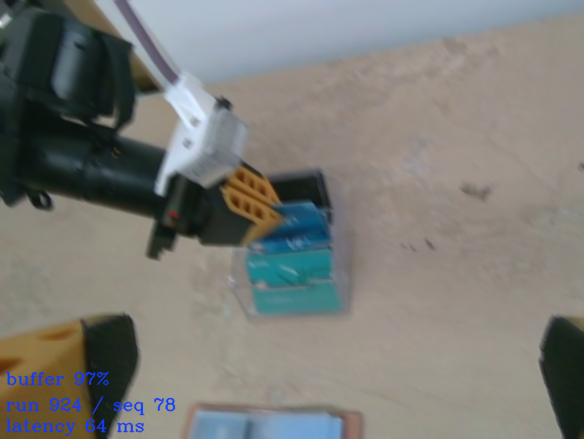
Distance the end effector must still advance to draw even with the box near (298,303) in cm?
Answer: about 22.9 centimetres
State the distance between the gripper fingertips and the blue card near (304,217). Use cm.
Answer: about 29.9 centimetres
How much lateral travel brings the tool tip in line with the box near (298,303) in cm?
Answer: left 3.6 centimetres
